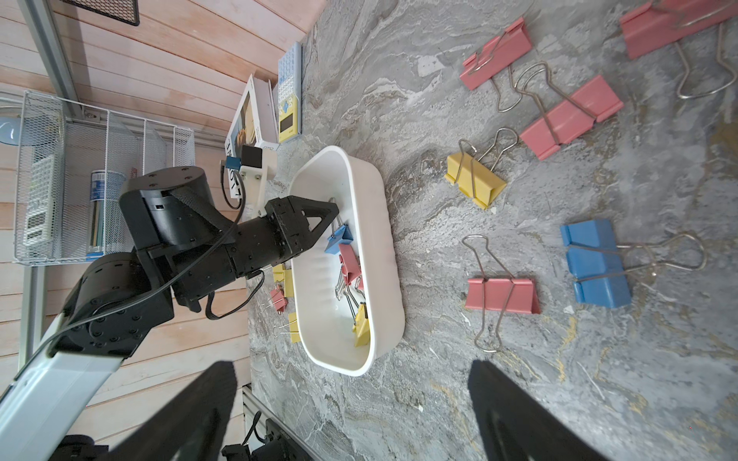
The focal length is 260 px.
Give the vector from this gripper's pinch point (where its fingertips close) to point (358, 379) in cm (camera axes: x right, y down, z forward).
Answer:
(0.5, 15.3, 27.5)

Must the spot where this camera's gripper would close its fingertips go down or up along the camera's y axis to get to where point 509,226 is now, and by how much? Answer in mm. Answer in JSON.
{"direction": "up", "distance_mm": 51}

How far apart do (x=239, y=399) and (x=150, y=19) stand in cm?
88.6

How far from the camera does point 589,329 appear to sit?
179 millimetres

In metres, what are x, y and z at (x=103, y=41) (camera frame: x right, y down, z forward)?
(-0.486, -0.336, 0.498)

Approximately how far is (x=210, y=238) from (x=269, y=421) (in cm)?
55.1

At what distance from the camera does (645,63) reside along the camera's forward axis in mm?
159

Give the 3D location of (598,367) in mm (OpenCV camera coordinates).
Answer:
(166, 89, 175)

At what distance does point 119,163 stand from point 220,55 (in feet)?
1.170

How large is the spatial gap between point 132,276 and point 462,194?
1.015ft

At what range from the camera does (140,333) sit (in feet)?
0.777

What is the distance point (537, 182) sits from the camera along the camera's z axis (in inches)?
7.93

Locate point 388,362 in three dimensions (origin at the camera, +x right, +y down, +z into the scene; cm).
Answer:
(4.4, 15.9, 32.4)

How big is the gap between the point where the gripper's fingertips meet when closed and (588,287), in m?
0.172

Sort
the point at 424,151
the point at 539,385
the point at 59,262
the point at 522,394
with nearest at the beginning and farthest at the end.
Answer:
1. the point at 522,394
2. the point at 539,385
3. the point at 424,151
4. the point at 59,262

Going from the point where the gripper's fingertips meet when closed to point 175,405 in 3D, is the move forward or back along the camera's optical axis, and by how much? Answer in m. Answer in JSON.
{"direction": "back", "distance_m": 0.025}

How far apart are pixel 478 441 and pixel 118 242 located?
77.0cm

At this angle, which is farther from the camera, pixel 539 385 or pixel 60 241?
pixel 60 241

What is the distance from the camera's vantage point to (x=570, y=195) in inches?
7.33

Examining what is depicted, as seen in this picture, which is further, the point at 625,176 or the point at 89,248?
the point at 89,248

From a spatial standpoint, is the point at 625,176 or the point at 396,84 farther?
the point at 396,84

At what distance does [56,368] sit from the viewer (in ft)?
0.703

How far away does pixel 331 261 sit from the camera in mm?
408

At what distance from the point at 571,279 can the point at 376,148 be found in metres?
0.239

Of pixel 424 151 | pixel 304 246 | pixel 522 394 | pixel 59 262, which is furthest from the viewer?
pixel 59 262

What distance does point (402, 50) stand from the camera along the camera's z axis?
30.3 cm

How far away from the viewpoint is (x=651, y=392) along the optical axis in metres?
0.157
